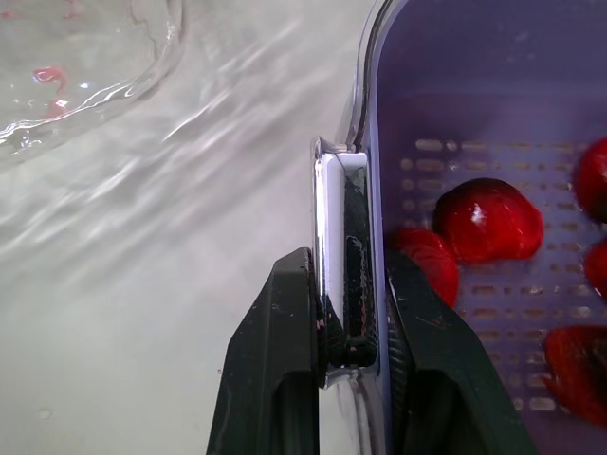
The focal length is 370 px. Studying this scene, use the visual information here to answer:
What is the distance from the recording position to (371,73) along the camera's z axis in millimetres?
75

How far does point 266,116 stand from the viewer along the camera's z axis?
0.496 ft

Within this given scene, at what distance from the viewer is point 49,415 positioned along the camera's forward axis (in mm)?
131

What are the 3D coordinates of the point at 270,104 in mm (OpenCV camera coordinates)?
(-14, -50, 152)

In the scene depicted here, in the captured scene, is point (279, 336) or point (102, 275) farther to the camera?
point (102, 275)

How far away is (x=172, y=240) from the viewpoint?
14.2 centimetres

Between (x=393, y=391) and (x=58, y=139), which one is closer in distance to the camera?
(x=393, y=391)

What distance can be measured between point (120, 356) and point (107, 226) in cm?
4.9

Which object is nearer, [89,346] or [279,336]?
[279,336]

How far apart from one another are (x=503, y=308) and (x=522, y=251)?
21 mm

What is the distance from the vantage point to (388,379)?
0.215 ft

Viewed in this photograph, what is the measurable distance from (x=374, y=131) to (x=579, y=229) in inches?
4.29

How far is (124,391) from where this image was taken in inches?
5.25

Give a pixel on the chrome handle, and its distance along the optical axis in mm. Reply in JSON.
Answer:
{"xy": [338, 199], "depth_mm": 70}

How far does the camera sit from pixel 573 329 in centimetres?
12.7

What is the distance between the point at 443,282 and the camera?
110 millimetres

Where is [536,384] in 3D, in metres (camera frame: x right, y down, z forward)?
(0.079, 0.054, 0.125)

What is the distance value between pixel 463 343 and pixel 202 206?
11.0 centimetres
